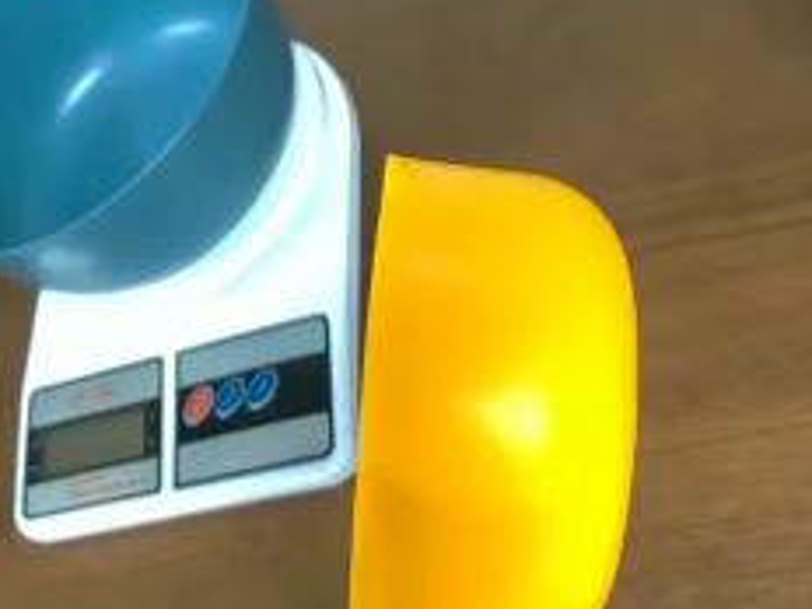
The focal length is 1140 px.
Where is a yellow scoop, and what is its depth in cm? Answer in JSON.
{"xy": [505, 341], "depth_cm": 10.1}
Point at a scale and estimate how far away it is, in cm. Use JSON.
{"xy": [187, 393], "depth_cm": 43.5}
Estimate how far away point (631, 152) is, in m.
0.416
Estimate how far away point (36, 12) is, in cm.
47.9
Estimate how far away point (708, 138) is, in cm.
40.4
